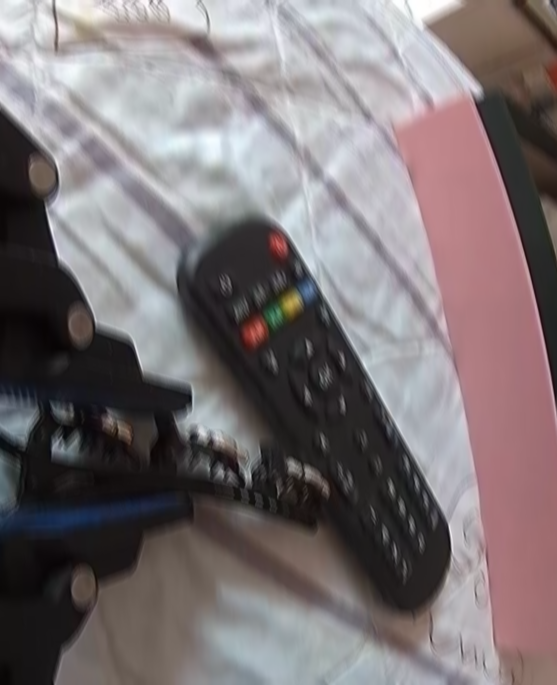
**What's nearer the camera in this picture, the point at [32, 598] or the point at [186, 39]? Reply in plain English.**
That would be the point at [32, 598].

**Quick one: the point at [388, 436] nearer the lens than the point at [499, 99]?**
yep

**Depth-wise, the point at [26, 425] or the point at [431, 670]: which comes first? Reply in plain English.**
Pretty sure it's the point at [26, 425].

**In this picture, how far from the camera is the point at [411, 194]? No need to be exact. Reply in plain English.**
9 in or so.

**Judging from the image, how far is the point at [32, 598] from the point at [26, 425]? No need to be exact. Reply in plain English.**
approx 2 in

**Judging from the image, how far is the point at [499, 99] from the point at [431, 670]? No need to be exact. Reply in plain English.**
roughly 10 in

